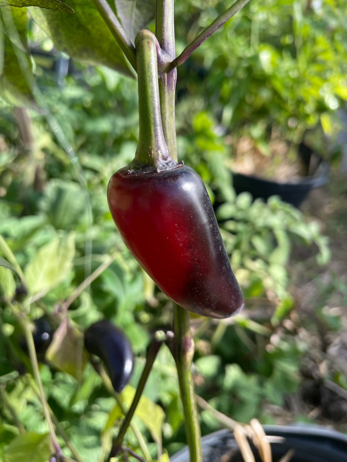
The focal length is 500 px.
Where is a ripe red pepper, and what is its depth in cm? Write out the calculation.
Pixel: (170, 215)
Edge pixels: (137, 38), (204, 315)
Apparent size = √((204 - 137)² + (315 - 38)²) = 285 px
Actual size ≈ 8.5 cm
Distance = focal length · actual size / apparent size = 500 · 8.5 / 285 = 14.9 cm
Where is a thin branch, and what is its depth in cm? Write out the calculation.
Pixel: (38, 380)
Edge pixels: (20, 314), (57, 453)
Apparent size = √((57 - 20)² + (453 - 314)²) = 144 px
Actual size ≈ 6.2 cm
Distance = focal length · actual size / apparent size = 500 · 6.2 / 144 = 21.5 cm
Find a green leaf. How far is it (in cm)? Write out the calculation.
Pixel: (50, 265)
Edge pixels: (29, 292), (74, 234)
Apparent size = √((74 - 29)² + (292 - 234)²) = 73 px
Actual size ≈ 4.0 cm
Distance = focal length · actual size / apparent size = 500 · 4.0 / 73 = 27.4 cm
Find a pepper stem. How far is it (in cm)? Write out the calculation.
Pixel: (149, 108)
Edge pixels: (145, 29), (154, 171)
Apparent size = √((154 - 145)² + (171 - 29)²) = 142 px
Actual size ≈ 4.0 cm
Distance = focal length · actual size / apparent size = 500 · 4.0 / 142 = 14.1 cm
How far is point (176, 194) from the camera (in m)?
0.143
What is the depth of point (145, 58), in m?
0.137
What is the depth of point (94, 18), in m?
0.177
